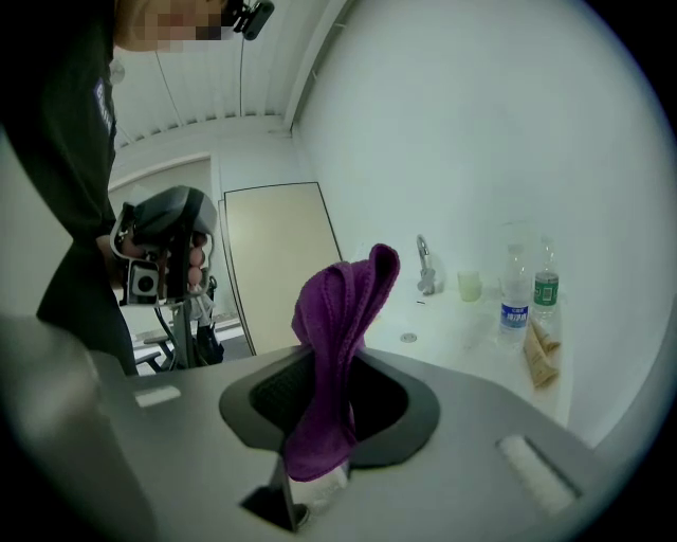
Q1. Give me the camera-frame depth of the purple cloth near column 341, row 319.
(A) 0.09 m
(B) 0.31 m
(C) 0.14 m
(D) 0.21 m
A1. (A) 0.09 m

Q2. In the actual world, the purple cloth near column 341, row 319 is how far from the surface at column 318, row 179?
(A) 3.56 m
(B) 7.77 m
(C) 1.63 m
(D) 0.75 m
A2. (C) 1.63 m

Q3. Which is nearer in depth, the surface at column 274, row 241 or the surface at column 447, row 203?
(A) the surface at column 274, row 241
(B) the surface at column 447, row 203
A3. (B) the surface at column 447, row 203

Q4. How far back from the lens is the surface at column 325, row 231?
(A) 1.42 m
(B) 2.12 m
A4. (A) 1.42 m

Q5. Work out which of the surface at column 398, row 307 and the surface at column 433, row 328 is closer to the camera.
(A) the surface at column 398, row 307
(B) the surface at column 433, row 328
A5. (B) the surface at column 433, row 328

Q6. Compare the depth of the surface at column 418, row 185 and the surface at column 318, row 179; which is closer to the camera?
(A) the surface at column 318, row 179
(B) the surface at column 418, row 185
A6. (B) the surface at column 418, row 185

